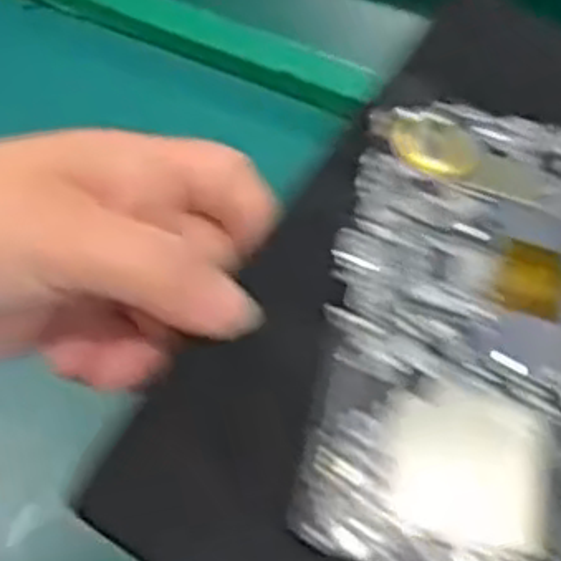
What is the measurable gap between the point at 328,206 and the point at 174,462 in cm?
9.1

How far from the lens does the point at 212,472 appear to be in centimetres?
29.2

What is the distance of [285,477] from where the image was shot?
0.962ft

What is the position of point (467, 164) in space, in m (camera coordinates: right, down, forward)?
(0.061, -0.038, 0.339)

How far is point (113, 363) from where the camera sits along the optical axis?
30.5 centimetres

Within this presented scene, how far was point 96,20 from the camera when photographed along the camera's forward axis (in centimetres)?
59.9

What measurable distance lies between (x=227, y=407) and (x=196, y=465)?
0.056 ft

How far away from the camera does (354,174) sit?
0.336m

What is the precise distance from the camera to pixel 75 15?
606mm

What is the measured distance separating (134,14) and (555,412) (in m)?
0.378

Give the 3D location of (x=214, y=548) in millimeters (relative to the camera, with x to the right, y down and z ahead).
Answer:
(-17, 69, 287)

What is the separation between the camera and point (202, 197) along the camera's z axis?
1.040 ft

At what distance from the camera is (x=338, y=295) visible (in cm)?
31.7

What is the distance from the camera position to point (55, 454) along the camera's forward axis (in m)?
0.452

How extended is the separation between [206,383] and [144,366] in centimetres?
2.0

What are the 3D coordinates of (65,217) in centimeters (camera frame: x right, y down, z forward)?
(-5.5, -1.7, 27.9)
